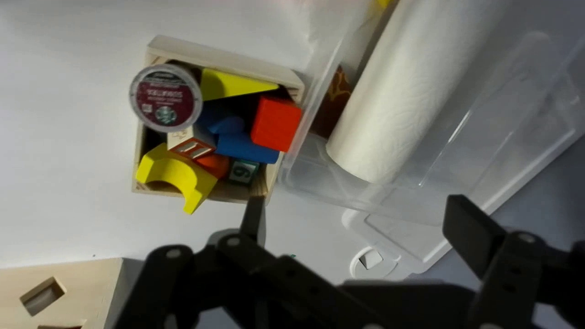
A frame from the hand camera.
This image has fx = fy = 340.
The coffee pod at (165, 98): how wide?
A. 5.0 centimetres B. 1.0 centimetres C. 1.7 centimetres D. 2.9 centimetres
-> A
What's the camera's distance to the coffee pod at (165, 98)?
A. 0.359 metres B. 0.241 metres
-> B
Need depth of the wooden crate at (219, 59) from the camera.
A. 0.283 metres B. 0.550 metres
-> A
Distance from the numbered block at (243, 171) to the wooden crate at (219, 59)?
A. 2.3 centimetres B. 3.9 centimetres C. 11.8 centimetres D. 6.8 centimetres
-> C
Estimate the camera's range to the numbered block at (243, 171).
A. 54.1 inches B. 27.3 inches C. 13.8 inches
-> C
